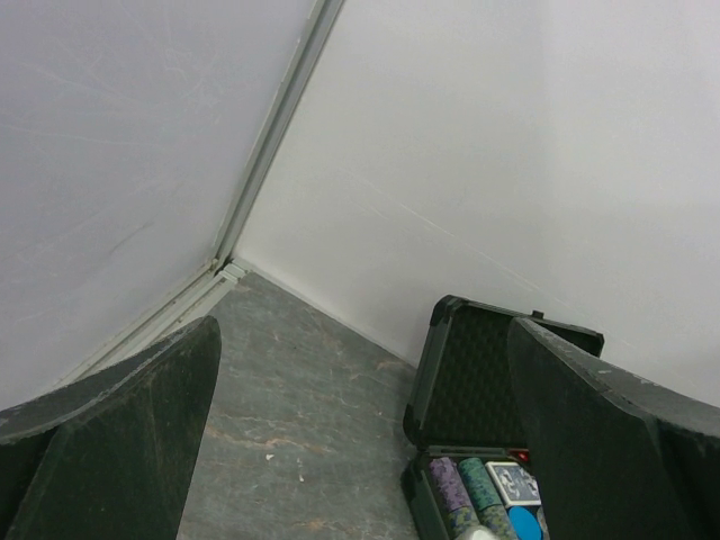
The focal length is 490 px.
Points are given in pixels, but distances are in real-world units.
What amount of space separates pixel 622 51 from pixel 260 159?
548 mm

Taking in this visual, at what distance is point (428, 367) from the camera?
2.145 feet

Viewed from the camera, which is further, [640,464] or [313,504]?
[313,504]

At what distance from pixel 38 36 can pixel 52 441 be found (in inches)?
12.68

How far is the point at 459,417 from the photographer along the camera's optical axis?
2.264 ft

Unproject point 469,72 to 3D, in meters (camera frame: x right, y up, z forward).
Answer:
(0.158, 0.283, 0.691)

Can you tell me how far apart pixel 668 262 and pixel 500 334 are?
29.7 cm

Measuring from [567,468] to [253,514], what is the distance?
1.662ft

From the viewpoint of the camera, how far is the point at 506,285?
0.812m

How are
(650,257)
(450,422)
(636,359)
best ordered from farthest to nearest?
(636,359) → (650,257) → (450,422)

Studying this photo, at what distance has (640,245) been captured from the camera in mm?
737

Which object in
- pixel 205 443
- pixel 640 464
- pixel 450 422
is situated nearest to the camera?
pixel 640 464

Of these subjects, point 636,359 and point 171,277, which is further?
point 636,359

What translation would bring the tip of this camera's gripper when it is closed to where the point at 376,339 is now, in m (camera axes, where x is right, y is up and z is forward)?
(0.028, -0.106, 0.730)

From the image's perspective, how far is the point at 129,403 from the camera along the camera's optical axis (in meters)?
0.092

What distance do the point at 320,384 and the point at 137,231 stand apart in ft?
1.097

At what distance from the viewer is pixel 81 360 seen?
0.615 meters

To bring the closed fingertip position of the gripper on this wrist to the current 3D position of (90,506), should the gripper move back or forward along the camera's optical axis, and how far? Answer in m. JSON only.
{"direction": "back", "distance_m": 0.069}

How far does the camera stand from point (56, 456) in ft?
0.233

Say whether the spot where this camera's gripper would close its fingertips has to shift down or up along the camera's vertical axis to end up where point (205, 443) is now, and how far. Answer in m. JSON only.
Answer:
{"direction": "down", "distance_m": 0.183}

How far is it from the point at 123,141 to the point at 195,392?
38.7 centimetres

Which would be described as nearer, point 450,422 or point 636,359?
point 450,422

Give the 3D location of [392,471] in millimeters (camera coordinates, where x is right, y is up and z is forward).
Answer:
(44, -277, 663)

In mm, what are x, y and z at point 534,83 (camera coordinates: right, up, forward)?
(248, 263, 678)

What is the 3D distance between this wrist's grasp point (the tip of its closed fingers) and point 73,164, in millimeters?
356

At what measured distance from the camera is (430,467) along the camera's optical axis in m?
0.626

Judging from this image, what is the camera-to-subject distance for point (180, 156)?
563 mm
